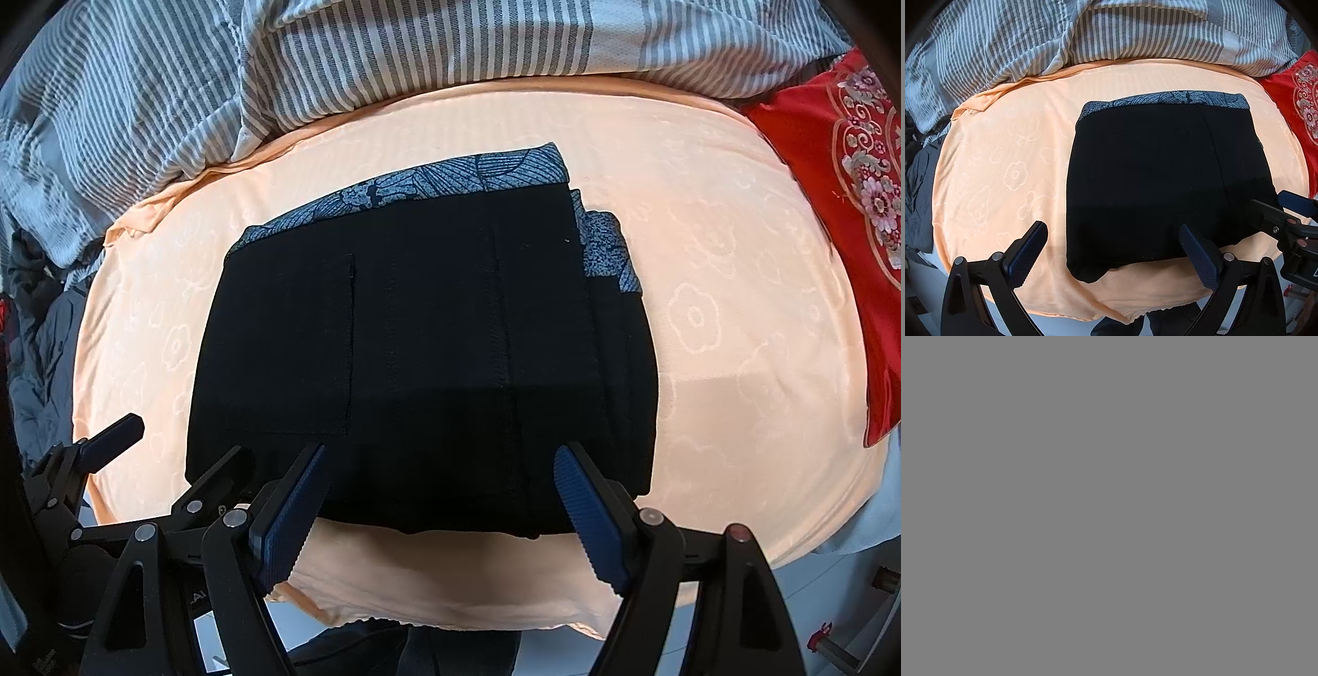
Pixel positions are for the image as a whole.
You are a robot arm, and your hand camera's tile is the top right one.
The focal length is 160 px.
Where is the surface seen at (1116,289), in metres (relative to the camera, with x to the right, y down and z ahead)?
(0.005, 0.125, 0.140)

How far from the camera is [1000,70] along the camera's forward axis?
255mm

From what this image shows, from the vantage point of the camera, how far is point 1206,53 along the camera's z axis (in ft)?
0.834

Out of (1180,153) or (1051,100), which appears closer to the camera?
(1180,153)

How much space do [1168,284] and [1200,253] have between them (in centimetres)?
9.9

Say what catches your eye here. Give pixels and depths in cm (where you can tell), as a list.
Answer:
- red embroidered cushion (1297, 109)
- black pants (1153, 176): 13.2 cm
- peach blanket (1008, 168): 22.5 cm
- grey striped duvet (1085, 34)

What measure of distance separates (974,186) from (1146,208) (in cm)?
29.3

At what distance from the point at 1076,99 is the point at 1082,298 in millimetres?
314

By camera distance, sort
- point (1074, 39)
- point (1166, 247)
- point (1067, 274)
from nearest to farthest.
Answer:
point (1166, 247), point (1067, 274), point (1074, 39)

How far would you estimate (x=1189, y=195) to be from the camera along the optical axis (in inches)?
4.70

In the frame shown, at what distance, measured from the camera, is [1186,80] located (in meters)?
0.275

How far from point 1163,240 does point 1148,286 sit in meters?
0.074

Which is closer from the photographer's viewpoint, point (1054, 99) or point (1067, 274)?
point (1067, 274)

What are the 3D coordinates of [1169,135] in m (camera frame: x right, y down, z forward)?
(0.056, -0.037, 0.145)

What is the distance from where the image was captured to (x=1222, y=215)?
10.6cm

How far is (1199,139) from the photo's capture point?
0.451ft

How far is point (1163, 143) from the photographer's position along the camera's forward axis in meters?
0.143

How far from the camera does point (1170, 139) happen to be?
143mm
